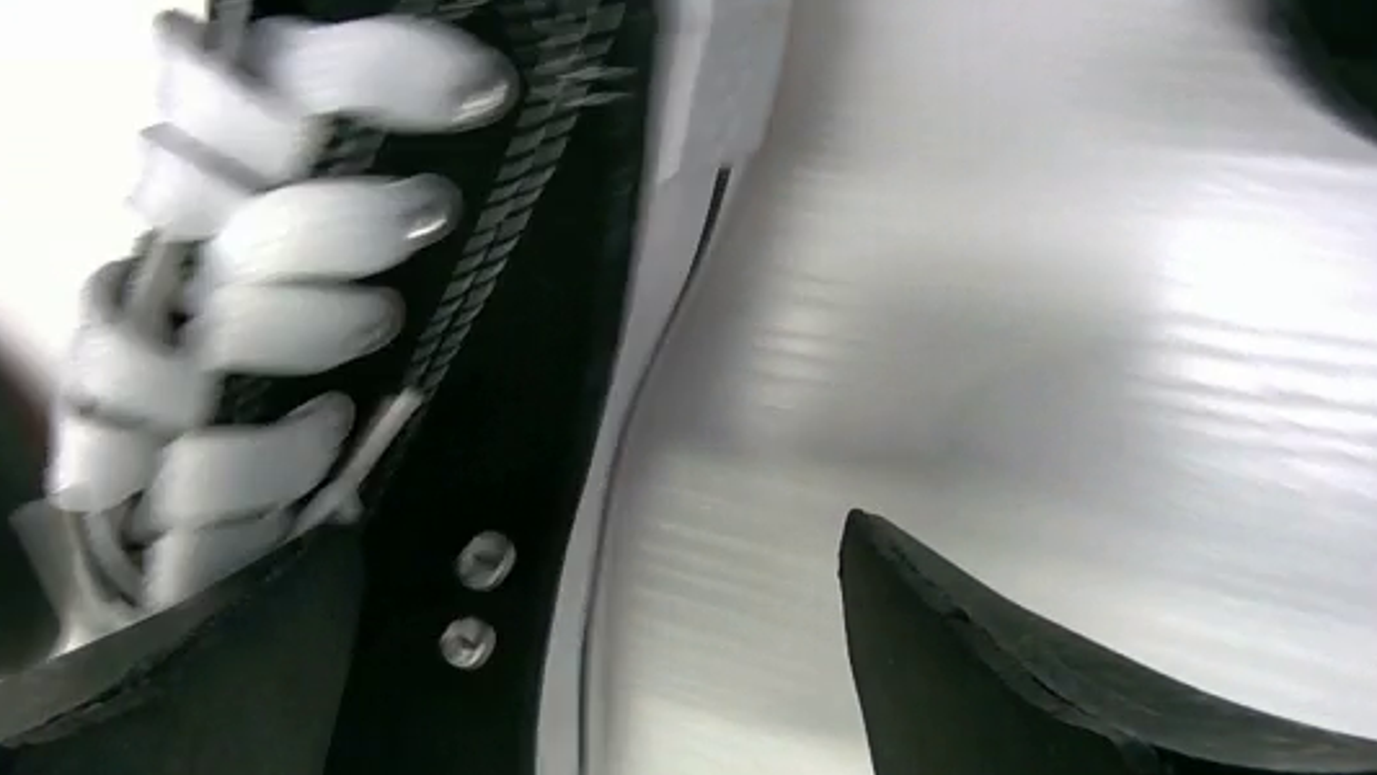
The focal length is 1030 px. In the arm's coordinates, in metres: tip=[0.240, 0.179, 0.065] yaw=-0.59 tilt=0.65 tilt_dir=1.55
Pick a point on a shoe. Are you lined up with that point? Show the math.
Shoe: at (468, 94)
Going straight down, the gripper lands at: (605, 535)
Offset right in the picture ≈ -0.007 m
Offset up in the picture ≈ 0.064 m
Picture right, in the arm's axes = (cos(yaw), sin(yaw)) = (cos(-0.59), sin(-0.59)) = (0.831, -0.556)
Picture up, in the arm's axes = (-sin(yaw), cos(yaw)) = (0.556, 0.831)
Move = offset right × picture right + offset up × picture up = -0.007 × (0.831, -0.556) + 0.064 × (0.556, 0.831) = (0.030, 0.057) m
New position = tip + move = (0.240, 0.179) + (0.030, 0.057) = (0.270, 0.236) m
Length of the move = √(0.030² + 0.057²) = 0.064 m
Lined up (within 0.02 m)? 0.064 ≥ 0.02, so no
